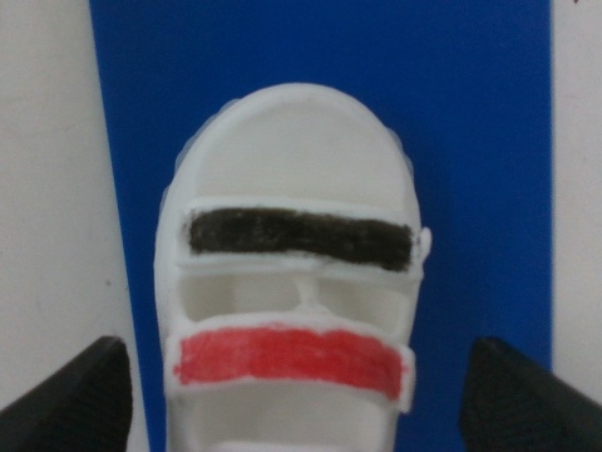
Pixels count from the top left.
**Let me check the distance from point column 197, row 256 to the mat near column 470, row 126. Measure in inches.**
3.0 inches

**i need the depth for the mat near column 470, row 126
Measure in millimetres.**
143 millimetres

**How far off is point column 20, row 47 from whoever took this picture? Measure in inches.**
5.2 inches

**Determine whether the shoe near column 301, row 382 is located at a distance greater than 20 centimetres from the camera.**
No

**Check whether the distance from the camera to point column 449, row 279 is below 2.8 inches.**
No

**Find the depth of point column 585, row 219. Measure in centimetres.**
14.7 centimetres

